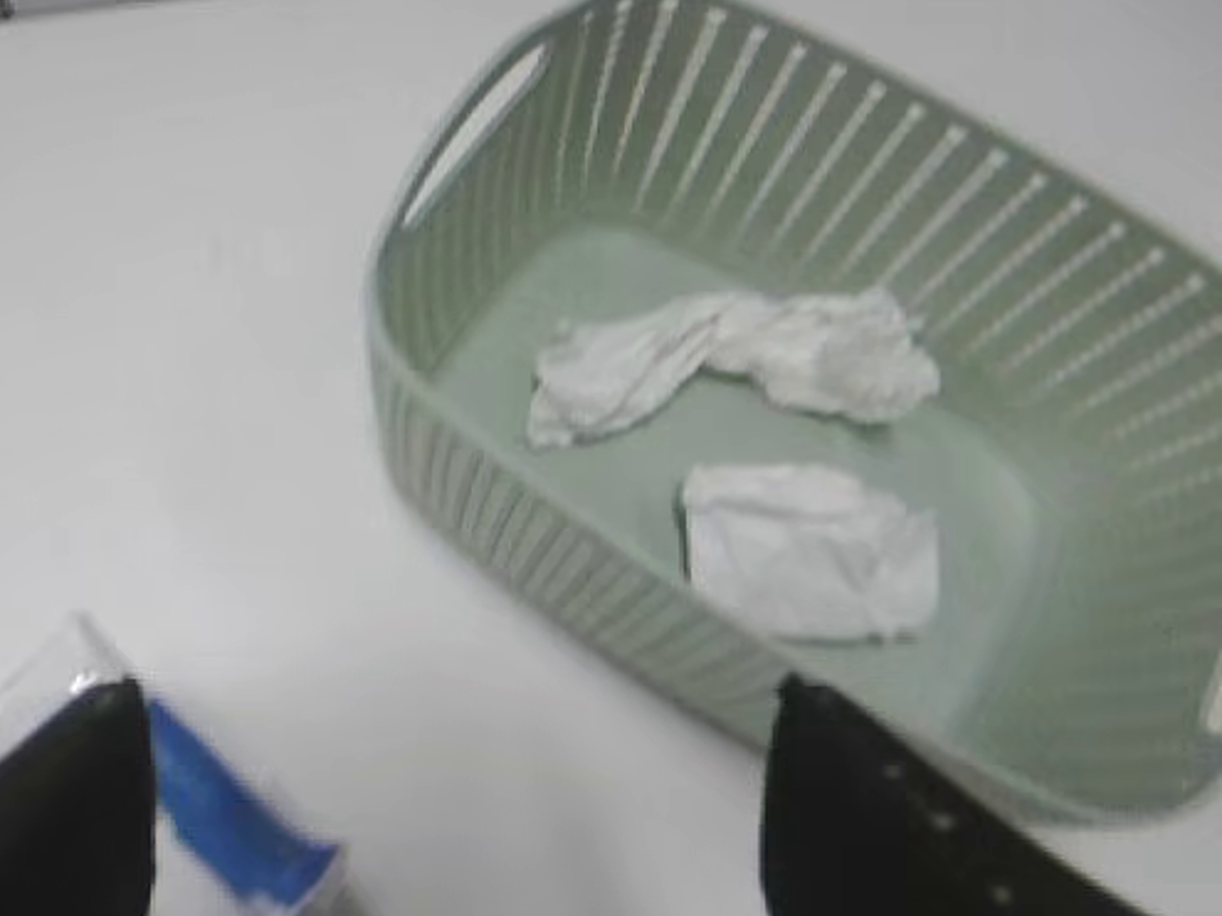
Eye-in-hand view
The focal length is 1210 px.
### How big is the paper at [803, 551] along its longest side? I need it in inches.
About 2.8 in

### With the gripper opened to 1 in, will the paper at [803, 551] fit between the fingers? Reply YES or NO.
NO

### Taking depth into account, what's the distance between the basket at [665, 144] and the paper at [803, 551]? I need it in inches.
About 4.7 in

